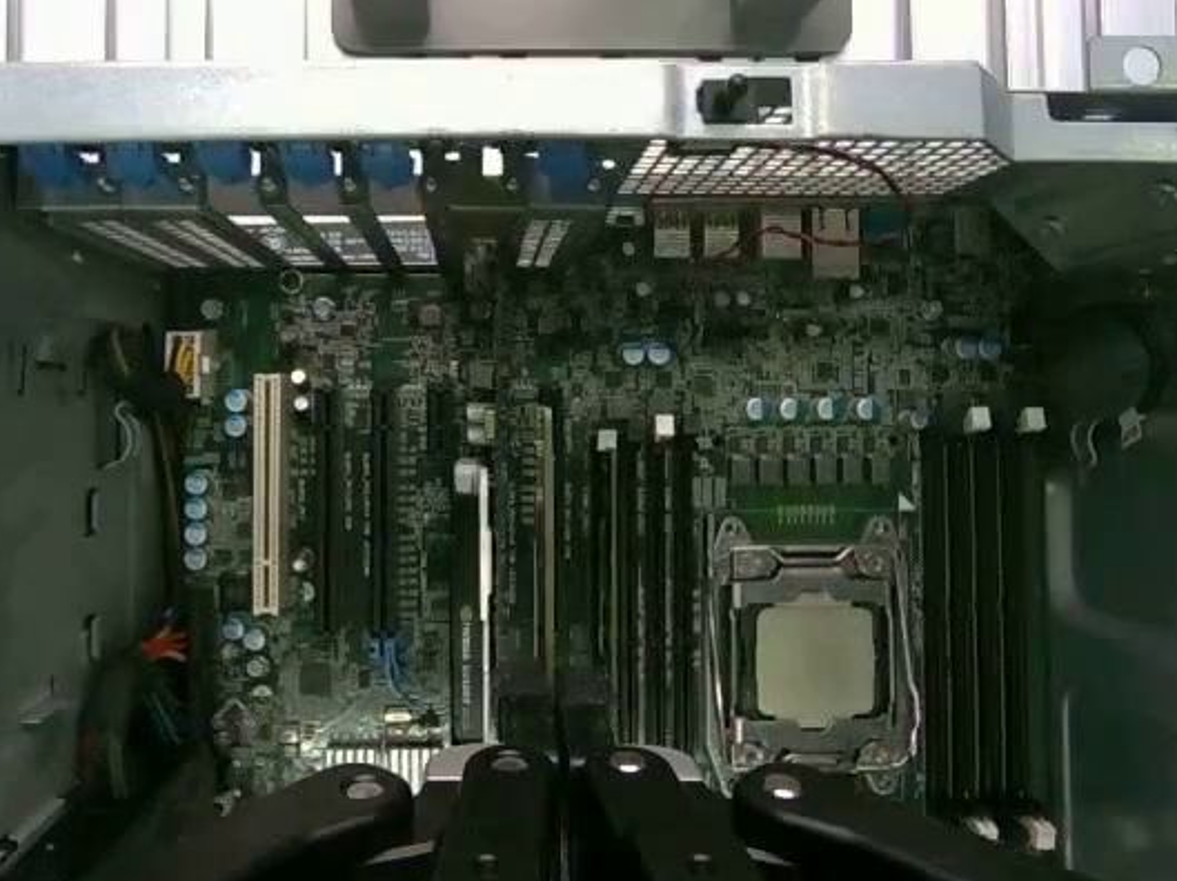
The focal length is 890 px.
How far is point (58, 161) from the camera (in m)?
0.211
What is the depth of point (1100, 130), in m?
0.199
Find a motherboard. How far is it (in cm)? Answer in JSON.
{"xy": [619, 477], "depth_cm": 32.5}
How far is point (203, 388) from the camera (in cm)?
31.6
